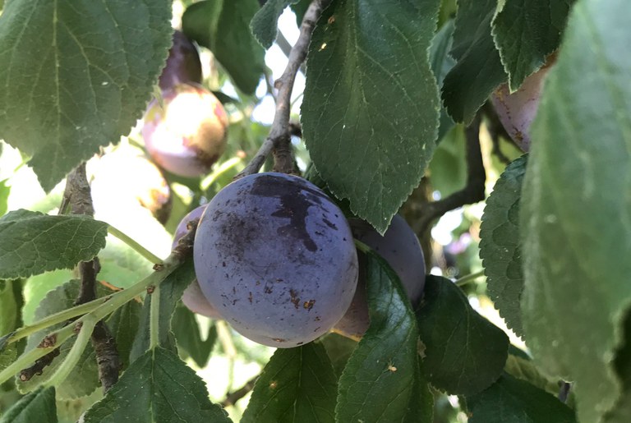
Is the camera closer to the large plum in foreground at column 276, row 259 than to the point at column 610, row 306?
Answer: no
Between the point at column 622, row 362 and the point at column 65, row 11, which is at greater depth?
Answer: the point at column 65, row 11
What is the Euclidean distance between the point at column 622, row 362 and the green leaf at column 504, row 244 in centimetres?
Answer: 9.8 centimetres
